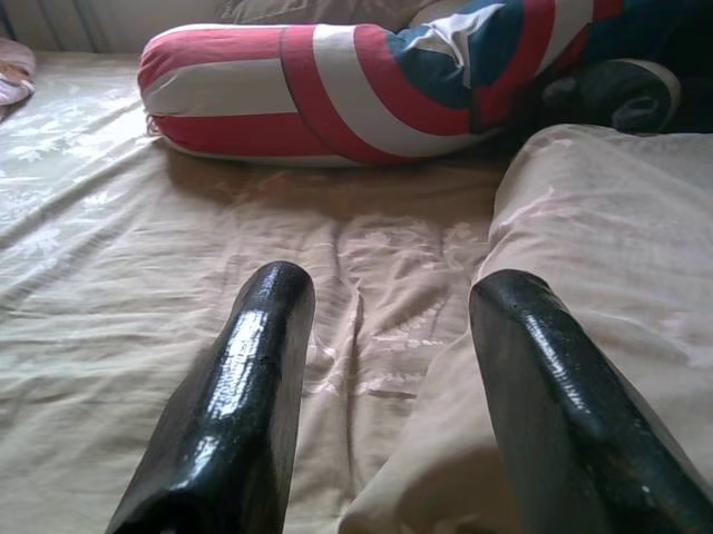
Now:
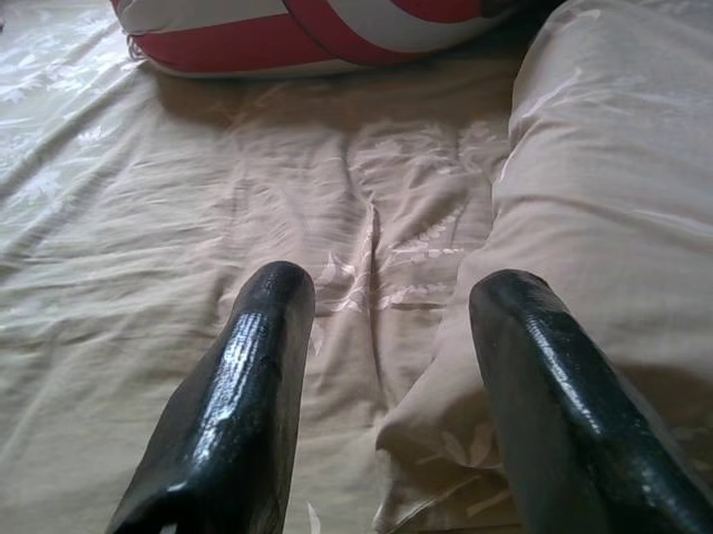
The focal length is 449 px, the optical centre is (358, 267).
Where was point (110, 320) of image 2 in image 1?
[86, 382]
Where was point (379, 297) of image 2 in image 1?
[357, 382]
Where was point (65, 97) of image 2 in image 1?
[78, 162]
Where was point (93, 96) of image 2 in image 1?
[105, 163]
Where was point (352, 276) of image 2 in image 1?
[332, 359]
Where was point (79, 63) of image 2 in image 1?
[97, 134]
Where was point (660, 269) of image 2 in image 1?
hidden
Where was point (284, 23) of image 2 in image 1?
[293, 120]
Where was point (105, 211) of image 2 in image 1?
[98, 272]
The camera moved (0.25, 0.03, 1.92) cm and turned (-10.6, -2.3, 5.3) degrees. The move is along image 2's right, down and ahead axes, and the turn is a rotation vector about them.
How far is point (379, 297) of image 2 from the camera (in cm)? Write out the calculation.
In image 1: (357, 382)
Lens distortion: small
With the camera's turn undone = (357, 382) rotated by (10.6, 2.3, -5.3) degrees = (381, 296)
Parallax in x = 381 − 379 = 2 px, too small to triangulate
Depth by eye ≈ 38.9 cm
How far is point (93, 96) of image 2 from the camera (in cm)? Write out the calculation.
In image 1: (105, 163)
Lens distortion: small
With the camera's turn undone = (105, 163) rotated by (10.6, 2.3, -5.3) degrees = (102, 99)
Parallax in x = 102 − 93 = 9 px, too small to triangulate
Depth by eye ≈ 67.3 cm
